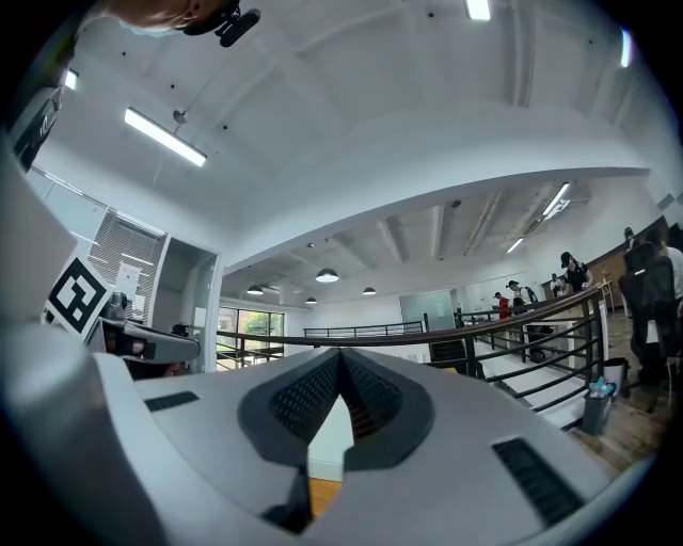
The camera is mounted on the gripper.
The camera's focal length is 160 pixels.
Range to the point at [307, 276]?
The point at [307, 276] sits about 6.846m away.

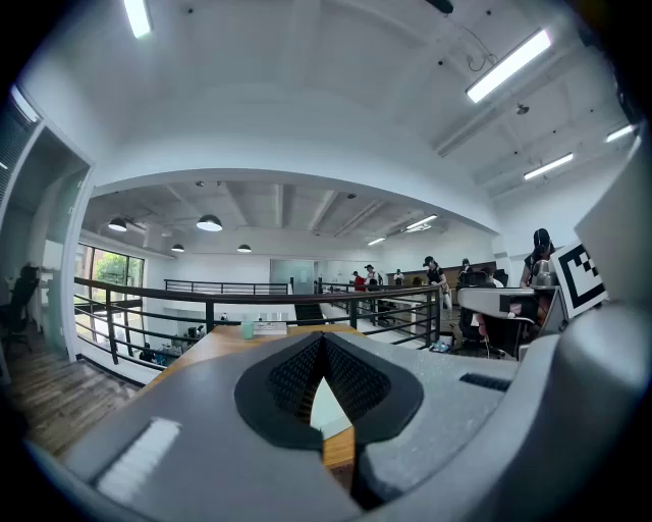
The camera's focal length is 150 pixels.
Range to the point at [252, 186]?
The point at [252, 186] sits about 3.786m away.

